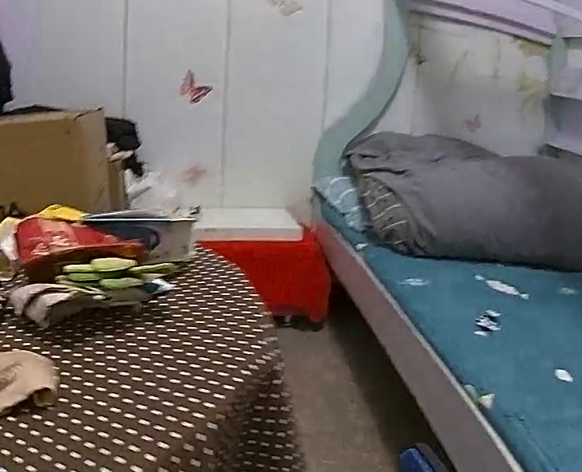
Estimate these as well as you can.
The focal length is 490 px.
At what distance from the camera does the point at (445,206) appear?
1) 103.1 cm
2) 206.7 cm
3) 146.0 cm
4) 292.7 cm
3)
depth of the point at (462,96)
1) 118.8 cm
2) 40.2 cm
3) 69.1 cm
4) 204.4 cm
4)
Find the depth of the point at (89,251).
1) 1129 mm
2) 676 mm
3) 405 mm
3)
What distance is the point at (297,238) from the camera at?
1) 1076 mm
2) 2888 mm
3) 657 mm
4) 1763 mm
4)
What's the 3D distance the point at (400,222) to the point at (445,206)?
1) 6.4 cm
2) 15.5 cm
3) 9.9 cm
2)
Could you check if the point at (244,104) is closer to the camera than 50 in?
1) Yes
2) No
2)
